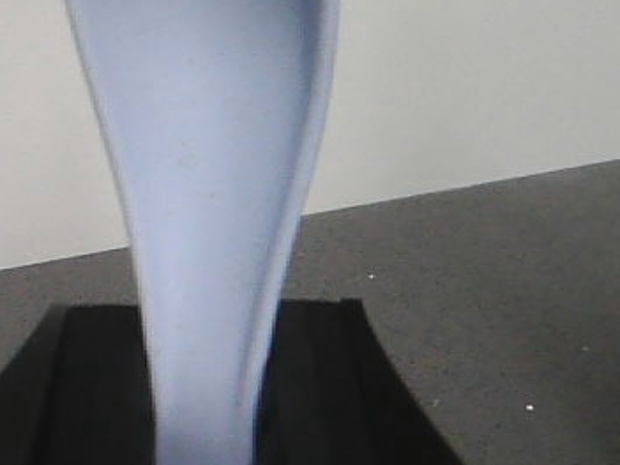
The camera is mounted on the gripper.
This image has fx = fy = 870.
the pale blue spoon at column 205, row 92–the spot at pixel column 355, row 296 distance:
60.0cm
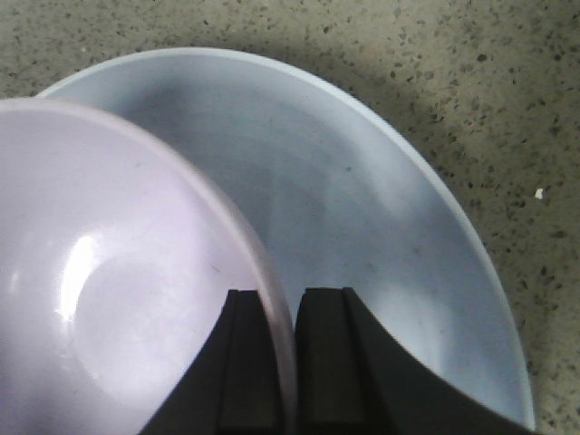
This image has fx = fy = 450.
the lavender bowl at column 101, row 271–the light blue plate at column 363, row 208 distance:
9.2cm
